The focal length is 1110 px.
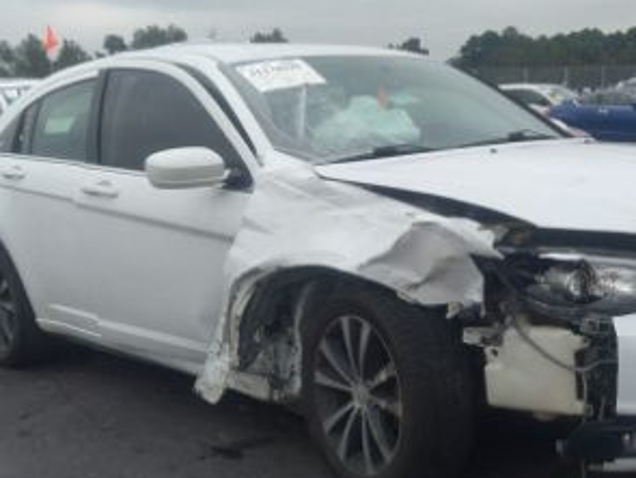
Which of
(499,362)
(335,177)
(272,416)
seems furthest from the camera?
(272,416)

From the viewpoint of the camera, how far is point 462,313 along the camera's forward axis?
3.56 metres

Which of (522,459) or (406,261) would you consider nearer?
(406,261)

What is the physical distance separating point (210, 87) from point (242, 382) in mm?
1286

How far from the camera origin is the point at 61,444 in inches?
198

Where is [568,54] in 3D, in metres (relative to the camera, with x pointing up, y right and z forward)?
(10.07, 13.71, 60.73)

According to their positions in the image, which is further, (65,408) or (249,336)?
(65,408)

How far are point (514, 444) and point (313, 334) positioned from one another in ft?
3.40

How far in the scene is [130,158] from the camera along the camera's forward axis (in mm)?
5237

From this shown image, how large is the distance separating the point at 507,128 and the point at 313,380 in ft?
5.33

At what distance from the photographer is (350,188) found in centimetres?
402

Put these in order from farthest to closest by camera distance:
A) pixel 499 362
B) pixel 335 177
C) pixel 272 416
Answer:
pixel 272 416, pixel 335 177, pixel 499 362

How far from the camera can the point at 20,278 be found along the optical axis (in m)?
6.02

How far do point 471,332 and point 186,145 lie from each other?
71.1 inches

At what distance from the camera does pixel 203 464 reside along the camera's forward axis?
463 cm

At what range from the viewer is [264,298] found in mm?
4216

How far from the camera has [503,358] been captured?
3482mm

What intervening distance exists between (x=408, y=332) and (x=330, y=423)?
654 millimetres

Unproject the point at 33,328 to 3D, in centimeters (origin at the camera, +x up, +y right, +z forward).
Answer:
(-49, -152, 607)

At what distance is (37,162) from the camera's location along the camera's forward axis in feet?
19.3

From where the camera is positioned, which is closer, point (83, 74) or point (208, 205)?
point (208, 205)

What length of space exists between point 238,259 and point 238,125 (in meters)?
0.65

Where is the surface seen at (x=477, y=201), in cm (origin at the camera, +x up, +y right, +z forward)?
(13, 53, 368)
